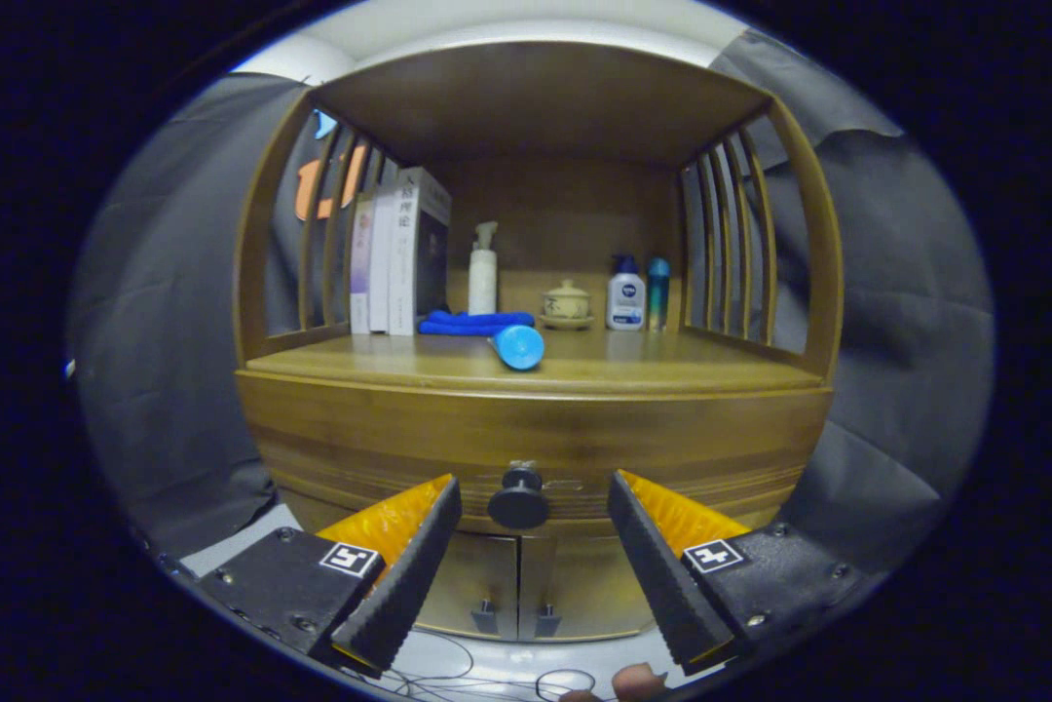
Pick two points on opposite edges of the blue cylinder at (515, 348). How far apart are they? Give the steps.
Actual size ≈ 3.4 cm
Edges: (494, 348), (544, 348)
Apparent size = 544 - 494 = 50 px
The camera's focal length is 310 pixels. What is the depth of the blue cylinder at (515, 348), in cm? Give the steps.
Depth = focal length * actual size / apparent size = 310 * 3.4 / 50 = 21.1 cm
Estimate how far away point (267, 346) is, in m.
0.228
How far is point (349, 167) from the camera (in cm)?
29.2
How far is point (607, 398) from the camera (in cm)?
18.6
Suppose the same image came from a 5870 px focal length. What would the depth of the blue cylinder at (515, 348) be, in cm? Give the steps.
Depth = focal length * actual size / apparent size = 5870 * 3.4 / 50 = 399.2 cm
